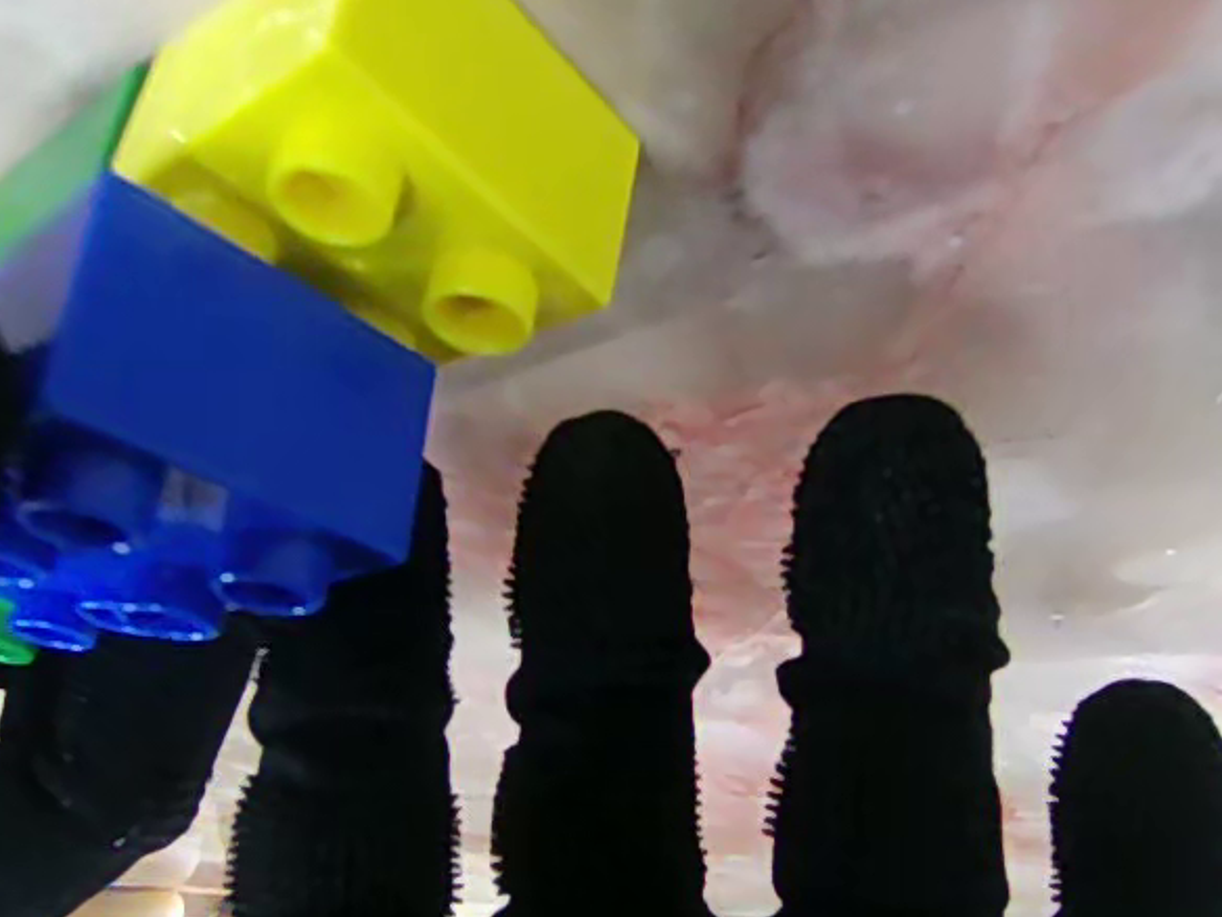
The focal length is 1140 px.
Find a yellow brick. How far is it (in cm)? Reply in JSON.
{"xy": [367, 107], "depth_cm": 8.4}
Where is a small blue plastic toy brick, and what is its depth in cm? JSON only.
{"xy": [229, 421], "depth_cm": 9.3}
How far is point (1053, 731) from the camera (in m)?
0.239
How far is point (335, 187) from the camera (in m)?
0.092
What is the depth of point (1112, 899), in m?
0.121
